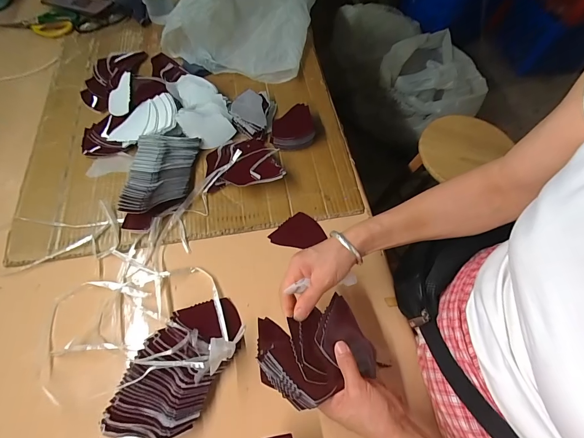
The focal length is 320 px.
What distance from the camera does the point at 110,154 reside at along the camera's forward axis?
613 mm

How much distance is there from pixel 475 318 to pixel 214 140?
52.1 centimetres

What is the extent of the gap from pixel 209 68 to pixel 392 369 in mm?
703

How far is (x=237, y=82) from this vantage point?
2.423 feet

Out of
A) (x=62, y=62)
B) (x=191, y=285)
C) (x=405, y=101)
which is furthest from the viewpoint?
(x=405, y=101)

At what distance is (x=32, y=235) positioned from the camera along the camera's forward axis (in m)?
0.534

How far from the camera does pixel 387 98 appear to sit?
1517mm

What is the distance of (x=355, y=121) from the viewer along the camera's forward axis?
4.786ft

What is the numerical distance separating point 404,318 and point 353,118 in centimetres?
116.7

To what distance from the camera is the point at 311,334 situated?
0.405 metres

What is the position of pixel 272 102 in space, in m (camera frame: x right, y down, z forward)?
(-0.044, -0.259, 0.693)

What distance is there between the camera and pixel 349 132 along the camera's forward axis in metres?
1.440

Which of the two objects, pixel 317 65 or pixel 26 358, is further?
pixel 317 65

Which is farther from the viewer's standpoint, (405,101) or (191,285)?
(405,101)

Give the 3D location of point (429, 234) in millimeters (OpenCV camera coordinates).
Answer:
(180, 19, 416)

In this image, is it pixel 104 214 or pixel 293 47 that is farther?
pixel 293 47

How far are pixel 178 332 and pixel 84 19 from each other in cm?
85.6

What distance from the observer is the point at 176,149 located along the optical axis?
581 mm

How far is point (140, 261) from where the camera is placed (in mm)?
531

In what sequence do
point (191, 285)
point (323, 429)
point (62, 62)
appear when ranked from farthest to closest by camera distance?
1. point (62, 62)
2. point (191, 285)
3. point (323, 429)

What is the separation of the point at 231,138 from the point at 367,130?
3.194 ft

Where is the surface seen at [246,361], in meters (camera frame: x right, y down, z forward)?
(-0.064, 0.201, 0.463)

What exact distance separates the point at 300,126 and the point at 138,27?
0.543 m
